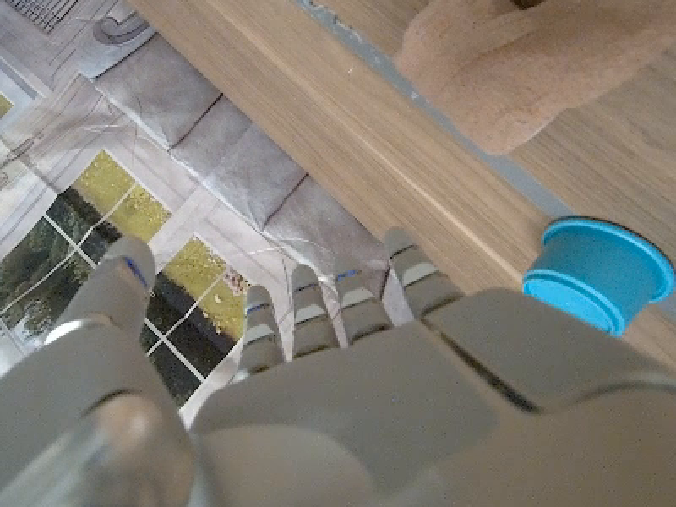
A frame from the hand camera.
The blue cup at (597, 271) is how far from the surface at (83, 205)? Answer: 58.7 cm.
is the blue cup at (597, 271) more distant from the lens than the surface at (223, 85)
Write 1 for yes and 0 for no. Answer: 0
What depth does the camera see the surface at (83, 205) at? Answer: 49.9 cm.
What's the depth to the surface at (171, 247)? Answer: 50.4 cm.
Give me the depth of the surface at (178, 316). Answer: 46.5 cm.
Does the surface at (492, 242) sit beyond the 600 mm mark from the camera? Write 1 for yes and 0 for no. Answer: 0
